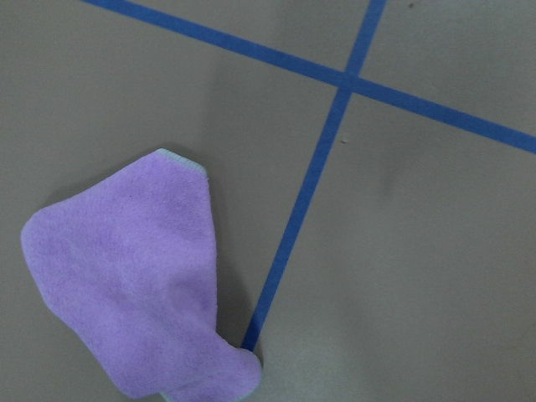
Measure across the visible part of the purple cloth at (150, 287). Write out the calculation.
Actual size ≈ 12.6 cm
Endpoints: (56, 314), (215, 269)
Size in the image = √((215 − 56)² + (314 − 269)²) = 165 px
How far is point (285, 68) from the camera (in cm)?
26.1
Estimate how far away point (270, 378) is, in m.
0.30
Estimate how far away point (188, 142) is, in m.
0.28
